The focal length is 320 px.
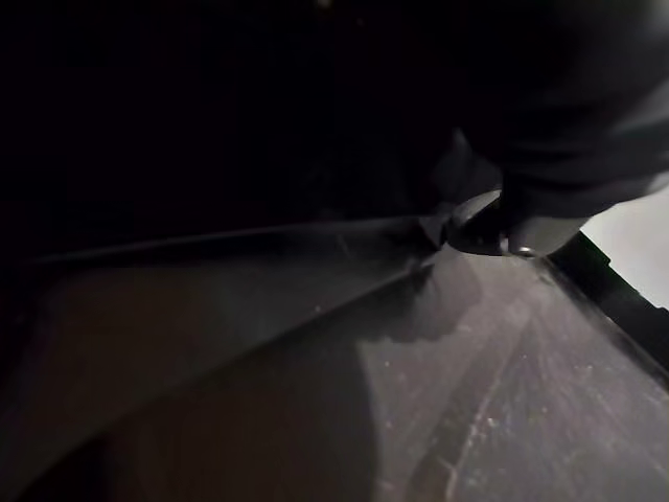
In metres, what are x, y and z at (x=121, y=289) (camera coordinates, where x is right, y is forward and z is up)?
(-0.043, 0.062, -0.005)

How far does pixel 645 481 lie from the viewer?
0.289 feet

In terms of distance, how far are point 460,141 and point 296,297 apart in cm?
5.2

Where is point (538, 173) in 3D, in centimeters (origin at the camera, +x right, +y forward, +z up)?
(3.0, 4.9, 1.4)

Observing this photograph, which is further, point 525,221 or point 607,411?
point 607,411

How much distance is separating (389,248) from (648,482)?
0.099 m

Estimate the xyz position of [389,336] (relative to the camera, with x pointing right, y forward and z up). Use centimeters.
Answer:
(1.2, 8.2, -1.9)

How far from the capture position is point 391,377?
0.075 meters

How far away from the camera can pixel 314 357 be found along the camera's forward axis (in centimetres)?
7.0

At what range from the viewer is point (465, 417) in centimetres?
7.7

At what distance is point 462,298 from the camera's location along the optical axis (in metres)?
0.103

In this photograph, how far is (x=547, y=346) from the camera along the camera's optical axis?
10.8 centimetres

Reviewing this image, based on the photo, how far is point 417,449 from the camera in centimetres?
6.8

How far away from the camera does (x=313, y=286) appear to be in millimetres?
79

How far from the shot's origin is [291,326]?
0.234ft

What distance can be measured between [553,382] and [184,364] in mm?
104

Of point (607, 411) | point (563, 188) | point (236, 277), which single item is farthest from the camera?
point (607, 411)

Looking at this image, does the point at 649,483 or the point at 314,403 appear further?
the point at 649,483

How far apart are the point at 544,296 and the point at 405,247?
6.7 cm

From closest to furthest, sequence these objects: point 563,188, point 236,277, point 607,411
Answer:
point 563,188 < point 236,277 < point 607,411

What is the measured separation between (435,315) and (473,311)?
0.66 inches

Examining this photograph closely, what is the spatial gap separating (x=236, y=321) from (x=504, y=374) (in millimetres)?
76

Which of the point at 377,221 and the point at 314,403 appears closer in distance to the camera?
the point at 314,403
